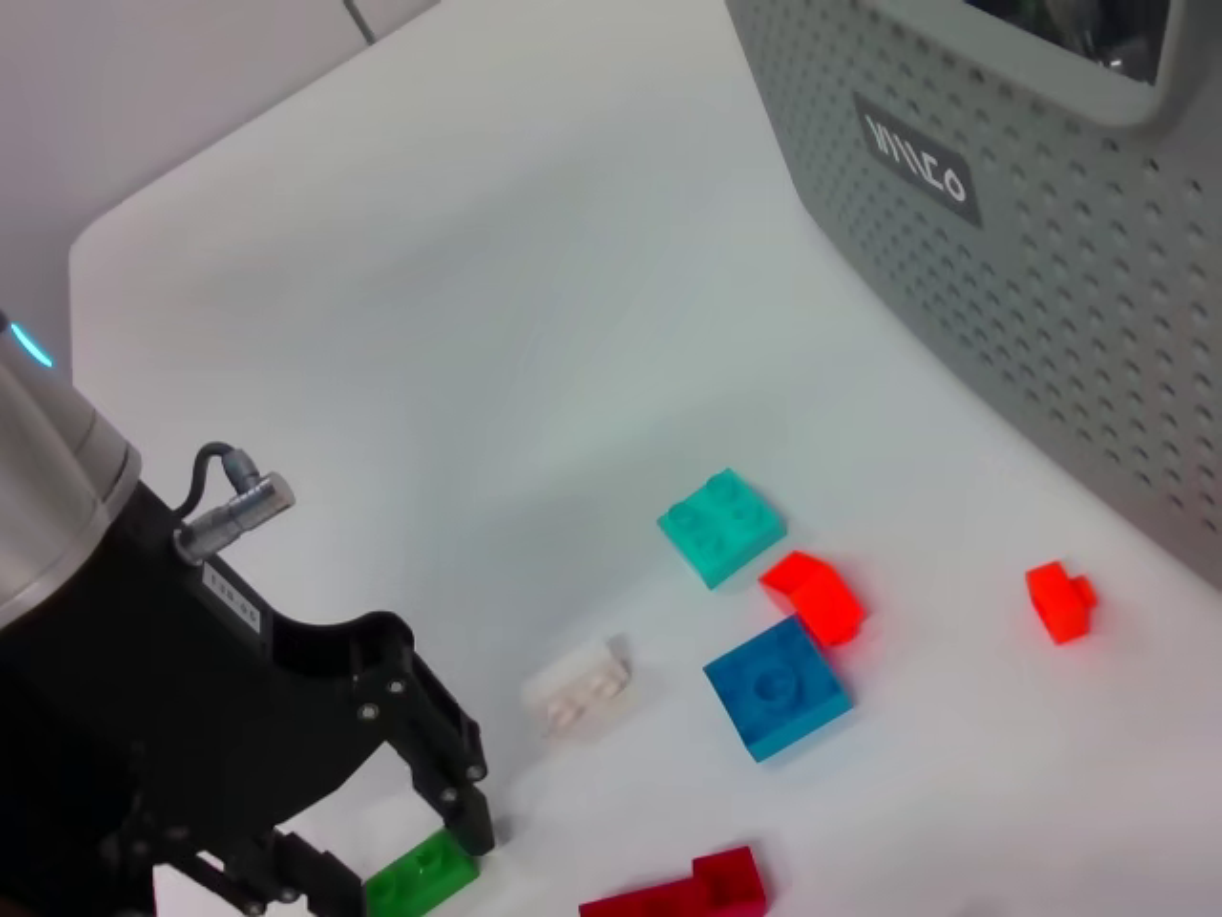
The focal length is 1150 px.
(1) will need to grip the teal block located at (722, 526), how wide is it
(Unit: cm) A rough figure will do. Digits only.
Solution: 3
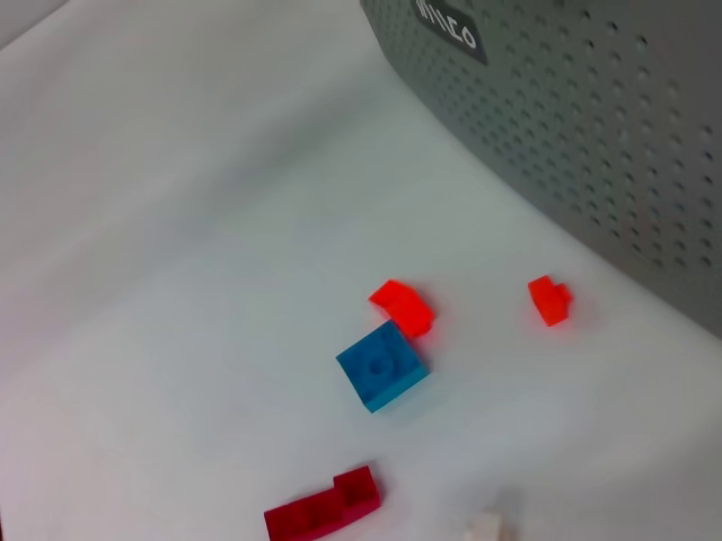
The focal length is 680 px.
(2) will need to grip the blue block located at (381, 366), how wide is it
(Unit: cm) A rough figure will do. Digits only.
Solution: 3
